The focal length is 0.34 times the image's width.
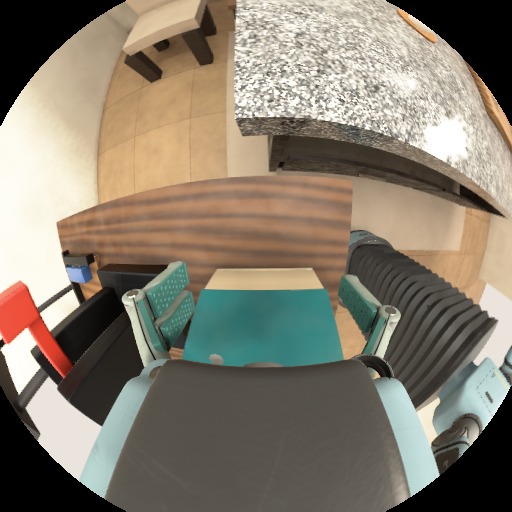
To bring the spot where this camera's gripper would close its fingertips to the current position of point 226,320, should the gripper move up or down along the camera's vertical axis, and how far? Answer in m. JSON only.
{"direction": "down", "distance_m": 0.036}

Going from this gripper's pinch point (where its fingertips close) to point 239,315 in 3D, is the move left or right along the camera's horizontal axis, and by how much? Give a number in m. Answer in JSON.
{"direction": "left", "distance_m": 0.023}

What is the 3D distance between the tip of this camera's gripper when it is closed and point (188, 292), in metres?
0.062

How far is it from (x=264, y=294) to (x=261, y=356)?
6.6 centimetres

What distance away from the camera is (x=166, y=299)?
95mm

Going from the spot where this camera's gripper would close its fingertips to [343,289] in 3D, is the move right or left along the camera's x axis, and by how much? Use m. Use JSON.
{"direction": "right", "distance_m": 0.060}

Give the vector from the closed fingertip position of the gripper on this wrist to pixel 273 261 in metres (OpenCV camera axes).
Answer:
(0.018, -0.016, 0.112)

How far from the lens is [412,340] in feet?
1.095

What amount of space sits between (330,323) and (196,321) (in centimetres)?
12.7

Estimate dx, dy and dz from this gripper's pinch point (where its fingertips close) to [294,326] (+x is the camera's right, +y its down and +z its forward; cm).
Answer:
(2.8, 3.9, 1.3)

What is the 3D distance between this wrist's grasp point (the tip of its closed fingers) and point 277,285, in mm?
70

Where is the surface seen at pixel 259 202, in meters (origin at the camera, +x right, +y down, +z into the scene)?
(0.005, -0.069, 0.216)

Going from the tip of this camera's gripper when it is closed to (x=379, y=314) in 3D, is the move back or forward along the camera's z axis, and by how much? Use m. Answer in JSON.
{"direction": "back", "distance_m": 0.054}

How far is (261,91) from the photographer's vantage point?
125 millimetres

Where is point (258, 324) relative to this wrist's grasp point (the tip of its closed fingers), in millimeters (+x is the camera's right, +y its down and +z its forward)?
(-5, 38, 18)

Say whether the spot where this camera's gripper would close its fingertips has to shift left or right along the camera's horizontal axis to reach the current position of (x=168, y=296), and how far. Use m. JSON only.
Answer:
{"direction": "left", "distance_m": 0.063}

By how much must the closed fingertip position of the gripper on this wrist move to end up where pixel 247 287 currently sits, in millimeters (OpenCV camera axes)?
(-17, 12, 65)

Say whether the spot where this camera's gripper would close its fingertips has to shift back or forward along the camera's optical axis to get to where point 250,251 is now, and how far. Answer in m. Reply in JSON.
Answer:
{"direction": "forward", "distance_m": 0.109}

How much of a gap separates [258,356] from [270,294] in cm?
6.7

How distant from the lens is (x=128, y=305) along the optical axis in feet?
0.236
